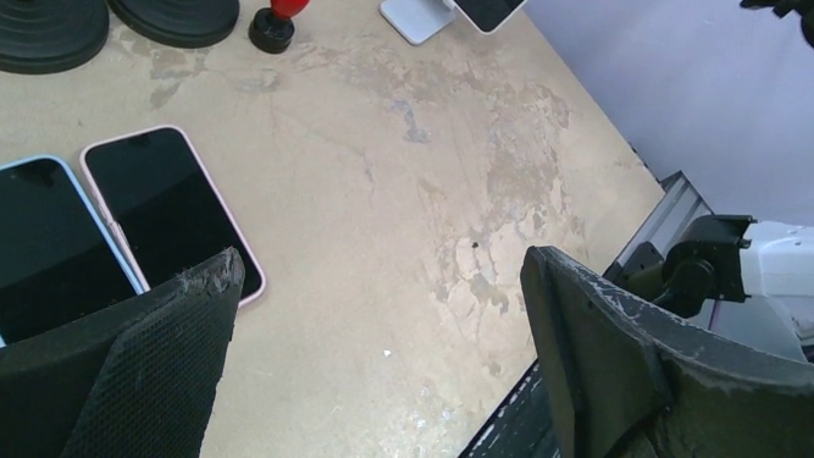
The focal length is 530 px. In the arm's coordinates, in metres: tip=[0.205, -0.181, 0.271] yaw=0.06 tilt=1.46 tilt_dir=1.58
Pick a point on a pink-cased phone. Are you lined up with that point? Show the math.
Pink-cased phone: pixel (166, 127)
Spot straight below the gripper: (205, 415)
Offset right in the image ~ -0.078 m
Offset up in the image ~ 0.192 m
Image right, in the arm's axes = (cos(yaw), sin(yaw)) = (cos(0.06), sin(0.06)) = (0.998, 0.060)
Image up, in the arm's axes = (-sin(yaw), cos(yaw)) = (-0.060, 0.998)
Move = offset right * image right + offset up * image up = -0.078 * (0.998, 0.060) + 0.192 * (-0.060, 0.998) = (-0.089, 0.187) m
Goal = tip + move = (0.205, -0.181) + (-0.089, 0.187) = (0.116, 0.006) m
Length of the move = sqrt((-0.089)**2 + 0.187**2) = 0.207 m
Lined up (within 0.02 m)? 0.207 >= 0.02, so no
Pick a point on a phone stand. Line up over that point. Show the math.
Phone stand: pixel (15, 9)
Spot straight below the gripper: (205, 415)
Offset right in the image ~ -0.197 m
Offset up in the image ~ 0.245 m
Image right, in the arm's axes = (cos(yaw), sin(yaw)) = (cos(0.06), sin(0.06)) = (0.998, 0.060)
Image up, in the arm's axes = (-sin(yaw), cos(yaw)) = (-0.060, 0.998)
Move = offset right * image right + offset up * image up = -0.197 * (0.998, 0.060) + 0.245 * (-0.060, 0.998) = (-0.211, 0.233) m
Goal = tip + move = (0.205, -0.181) + (-0.211, 0.233) = (-0.006, 0.052) m
Length of the move = sqrt((-0.211)**2 + 0.233**2) = 0.314 m
Lined up before moving (within 0.02 m)? 0.314 >= 0.02, so no
